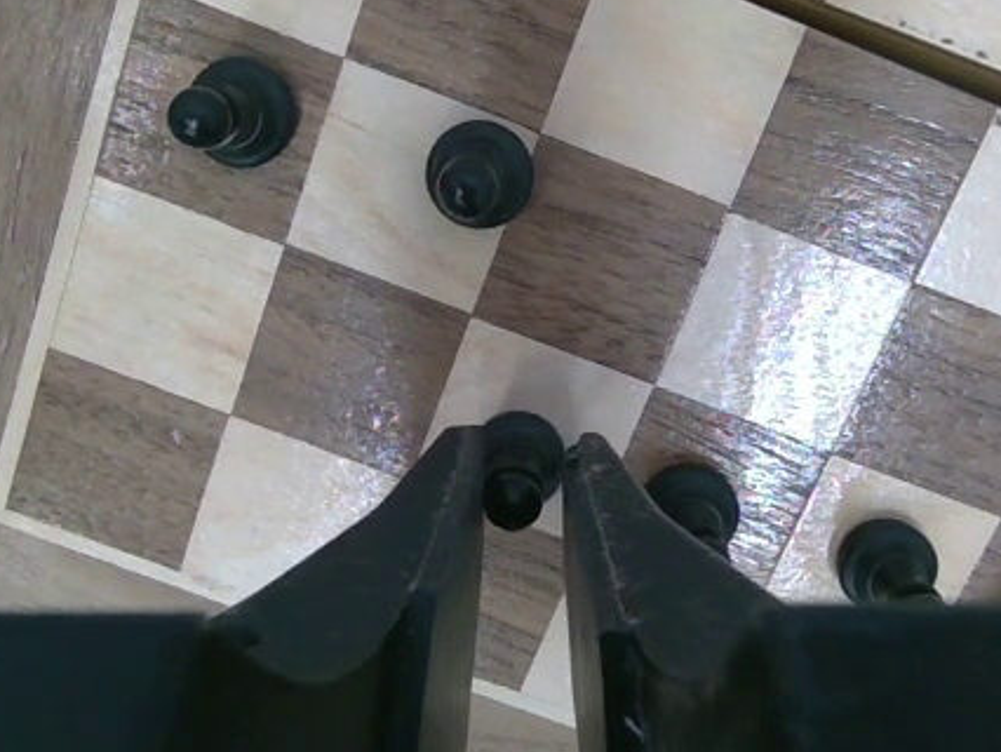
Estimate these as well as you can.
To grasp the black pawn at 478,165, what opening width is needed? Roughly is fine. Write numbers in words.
fifteen millimetres
